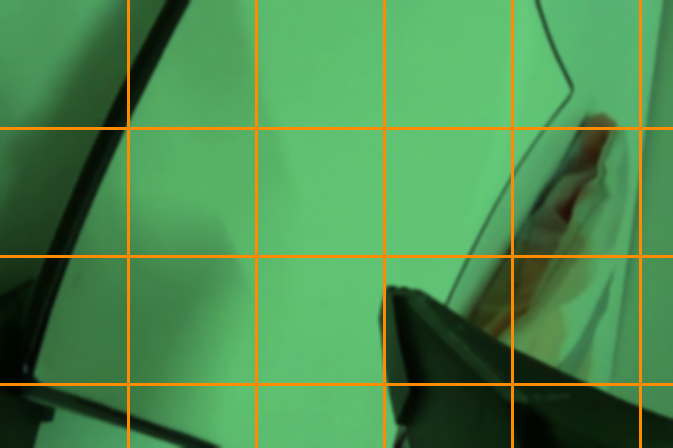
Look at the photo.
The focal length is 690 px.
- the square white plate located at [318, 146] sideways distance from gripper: 2.8 centimetres to the right
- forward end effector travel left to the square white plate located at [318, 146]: 7.4 centimetres
